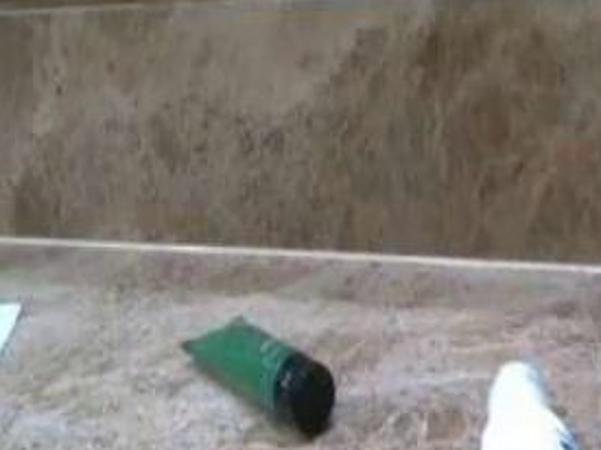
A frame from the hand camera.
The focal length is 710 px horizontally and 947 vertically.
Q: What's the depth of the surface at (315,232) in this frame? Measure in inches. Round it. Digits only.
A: 19
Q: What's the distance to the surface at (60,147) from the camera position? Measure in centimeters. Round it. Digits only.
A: 54
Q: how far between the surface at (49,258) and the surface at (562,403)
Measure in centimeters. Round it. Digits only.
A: 37
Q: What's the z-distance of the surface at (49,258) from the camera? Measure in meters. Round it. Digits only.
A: 0.54
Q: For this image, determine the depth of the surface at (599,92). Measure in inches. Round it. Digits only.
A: 15
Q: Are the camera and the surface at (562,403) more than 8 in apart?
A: Yes.
